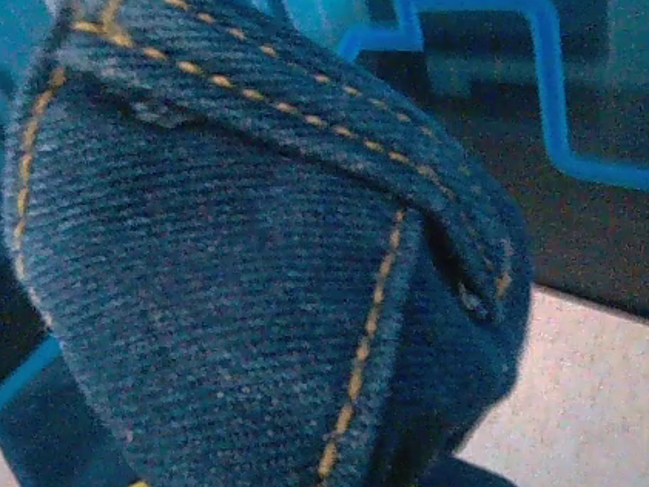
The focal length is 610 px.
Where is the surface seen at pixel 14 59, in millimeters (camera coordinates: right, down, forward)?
(-364, -217, 682)

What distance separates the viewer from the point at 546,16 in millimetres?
396

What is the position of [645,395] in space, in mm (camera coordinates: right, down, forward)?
(245, 117, 482)

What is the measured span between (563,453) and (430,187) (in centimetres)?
47.3

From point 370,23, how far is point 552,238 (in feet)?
0.769

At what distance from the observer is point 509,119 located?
471 mm

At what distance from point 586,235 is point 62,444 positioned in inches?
19.43

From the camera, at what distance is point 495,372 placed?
0.220ft

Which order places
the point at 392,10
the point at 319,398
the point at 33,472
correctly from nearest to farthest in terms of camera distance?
1. the point at 319,398
2. the point at 392,10
3. the point at 33,472

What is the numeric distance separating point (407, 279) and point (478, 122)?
457 mm

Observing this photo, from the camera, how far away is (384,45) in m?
0.494

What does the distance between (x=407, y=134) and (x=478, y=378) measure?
0.027 m

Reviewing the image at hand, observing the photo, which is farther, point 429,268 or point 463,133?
point 463,133

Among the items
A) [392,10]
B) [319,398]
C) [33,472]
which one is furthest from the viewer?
[33,472]

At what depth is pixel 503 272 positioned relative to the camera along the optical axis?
2.64 inches

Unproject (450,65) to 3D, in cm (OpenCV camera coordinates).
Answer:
(9.4, -13.4, 46.8)

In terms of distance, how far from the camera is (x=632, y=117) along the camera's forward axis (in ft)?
1.343

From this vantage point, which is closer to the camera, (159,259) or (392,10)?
(159,259)

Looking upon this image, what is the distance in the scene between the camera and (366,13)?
0.481 m

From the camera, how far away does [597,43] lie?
38.9cm

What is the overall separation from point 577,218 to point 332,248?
484 mm

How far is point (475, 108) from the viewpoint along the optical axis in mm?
483

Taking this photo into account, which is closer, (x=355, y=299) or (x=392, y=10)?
(x=355, y=299)
